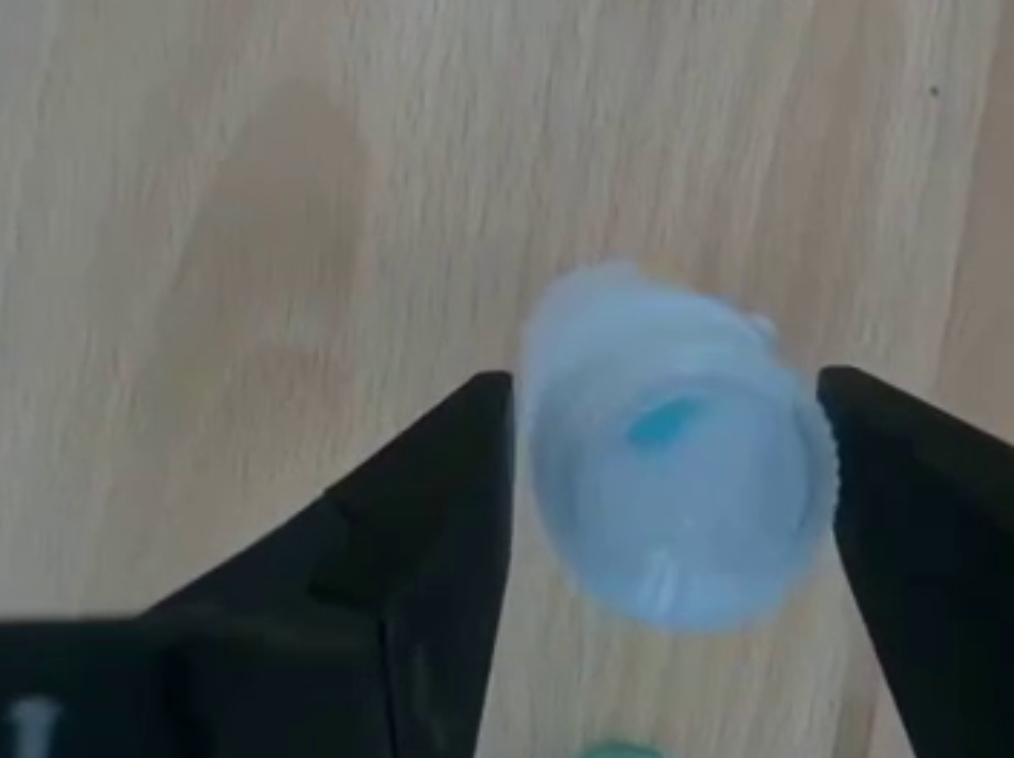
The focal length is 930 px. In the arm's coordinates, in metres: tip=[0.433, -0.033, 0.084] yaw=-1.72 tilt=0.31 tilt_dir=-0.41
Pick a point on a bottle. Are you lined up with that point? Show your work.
Bottle: pixel (673, 426)
Where the gripper would land: (675, 415)
Offset right in the image ≈ -0.004 m
Offset up in the image ≈ 0.004 m
Image right, in the arm's axes = (cos(yaw), sin(yaw)) = (cos(-1.72), sin(-1.72)) = (-0.149, -0.989)
Image up, in the arm's axes = (-sin(yaw), cos(yaw)) = (0.989, -0.149)
Move = offset right * image right + offset up * image up = -0.004 * (-0.149, -0.989) + 0.004 * (0.989, -0.149) = (0.005, 0.003) m
Target = tip + move = (0.433, -0.033) + (0.005, 0.003) = (0.438, -0.030) m
Distance to move = sqrt(0.005^2 + 0.003^2) = 0.006 m
Lined up (within 0.02 m)? 0.006 < 0.02, so yes
